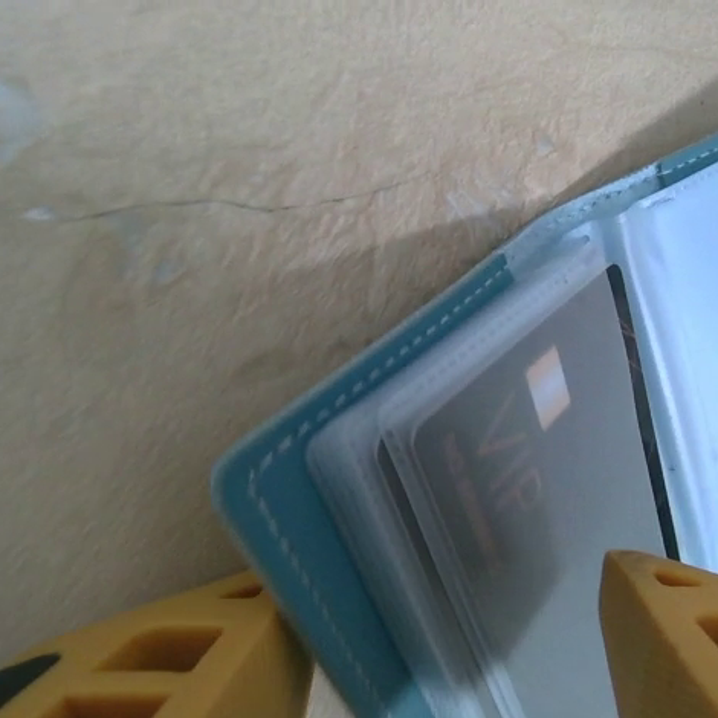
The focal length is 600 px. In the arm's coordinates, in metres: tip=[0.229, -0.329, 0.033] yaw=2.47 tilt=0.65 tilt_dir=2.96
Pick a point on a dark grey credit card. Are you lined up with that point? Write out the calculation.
Dark grey credit card: at (540, 489)
Where the gripper would land if it went straight down: (454, 580)
Error right in the picture ≈ 0.014 m
Error up in the picture ≈ 0.013 m
Picture right, in the arm's axes = (cos(yaw), sin(yaw)) = (cos(2.47), sin(2.47)) = (-0.783, 0.622)
Picture up, in the arm's axes = (-sin(yaw), cos(yaw)) = (-0.622, -0.783)
Move = error right × picture right + error up × picture up = 0.014 × (-0.783, 0.622) + 0.013 × (-0.622, -0.783) = (-0.019, -0.001) m
Target = tip + move = (0.229, -0.329) + (-0.019, -0.001) = (0.210, -0.330) m
Distance to move = √((-0.019)² + (-0.001)²) = 0.019 m
Lined up (within 0.02 m)? 0.019 < 0.02, so yes
